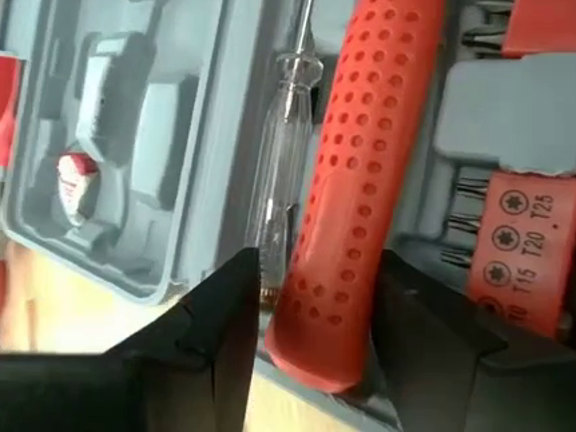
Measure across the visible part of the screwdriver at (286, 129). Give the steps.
Actual size: about 1.3 cm
Opposite edges: (265, 126), (310, 133)
Size in the image = sqrt((310 - 265)^2 + (133 - 126)^2) = 46 px
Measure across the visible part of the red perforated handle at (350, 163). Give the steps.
Actual size: about 1.9 cm
Opposite edges: (318, 156), (402, 176)
Size in the image = sqrt((402 - 318)^2 + (176 - 156)^2) = 86 px
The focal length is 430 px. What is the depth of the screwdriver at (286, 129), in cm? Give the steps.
Distance from the camera = focal length * actual size / size in the image = 430 * 1.3 / 46 = 12.2 cm
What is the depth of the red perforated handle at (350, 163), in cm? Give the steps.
Distance from the camera = focal length * actual size / size in the image = 430 * 1.9 / 86 = 9.5 cm
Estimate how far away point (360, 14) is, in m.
0.10
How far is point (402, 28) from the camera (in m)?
0.09
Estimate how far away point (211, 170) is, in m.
0.12
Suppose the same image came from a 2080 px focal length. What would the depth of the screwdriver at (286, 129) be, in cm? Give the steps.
Distance from the camera = focal length * actual size / size in the image = 2080 * 1.3 / 46 = 58.8 cm
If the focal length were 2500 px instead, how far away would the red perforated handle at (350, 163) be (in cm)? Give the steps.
Distance from the camera = focal length * actual size / size in the image = 2500 * 1.9 / 86 = 55.2 cm
